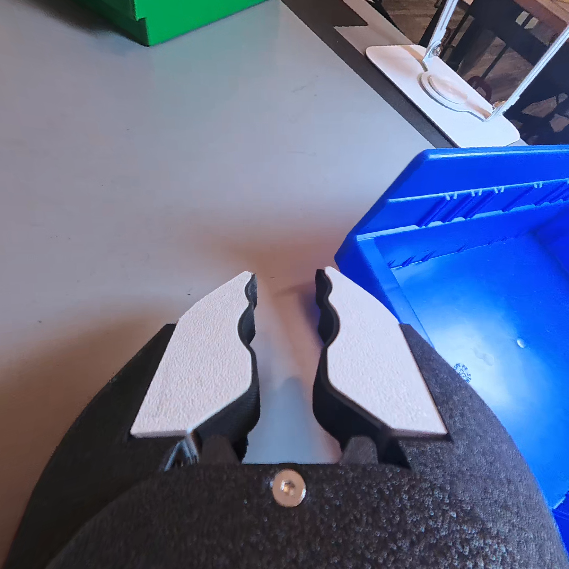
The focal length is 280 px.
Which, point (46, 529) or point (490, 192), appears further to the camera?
point (490, 192)

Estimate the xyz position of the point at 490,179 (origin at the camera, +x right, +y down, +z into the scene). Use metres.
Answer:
(0.123, -0.062, 0.166)

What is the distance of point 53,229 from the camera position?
6.74 inches

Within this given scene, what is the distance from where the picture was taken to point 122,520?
0.147 feet

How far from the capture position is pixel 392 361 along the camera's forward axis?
7.9cm

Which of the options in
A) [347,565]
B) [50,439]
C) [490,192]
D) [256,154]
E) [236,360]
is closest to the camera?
[347,565]

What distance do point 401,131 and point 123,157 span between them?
0.979 ft

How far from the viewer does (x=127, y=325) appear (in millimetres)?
157

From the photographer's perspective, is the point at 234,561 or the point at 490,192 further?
the point at 490,192

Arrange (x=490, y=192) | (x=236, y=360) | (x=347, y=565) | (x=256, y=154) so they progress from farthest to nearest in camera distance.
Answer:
(x=256, y=154), (x=490, y=192), (x=236, y=360), (x=347, y=565)

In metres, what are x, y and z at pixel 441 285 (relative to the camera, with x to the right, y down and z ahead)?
(0.131, 0.001, 0.230)

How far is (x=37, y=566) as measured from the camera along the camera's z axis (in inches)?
1.71

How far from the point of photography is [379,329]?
9.0cm

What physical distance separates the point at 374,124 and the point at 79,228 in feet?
1.028

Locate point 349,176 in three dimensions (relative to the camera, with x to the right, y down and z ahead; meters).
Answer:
(0.063, -0.104, 0.270)

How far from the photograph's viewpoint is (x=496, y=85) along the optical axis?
236.8 cm

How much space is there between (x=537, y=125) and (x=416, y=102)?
74.54 inches

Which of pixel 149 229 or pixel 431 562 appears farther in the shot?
pixel 149 229

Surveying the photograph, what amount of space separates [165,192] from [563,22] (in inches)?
62.70

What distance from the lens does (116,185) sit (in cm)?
19.7

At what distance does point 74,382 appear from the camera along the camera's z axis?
139 mm

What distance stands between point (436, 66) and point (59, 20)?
1.565ft

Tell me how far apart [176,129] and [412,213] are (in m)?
0.201
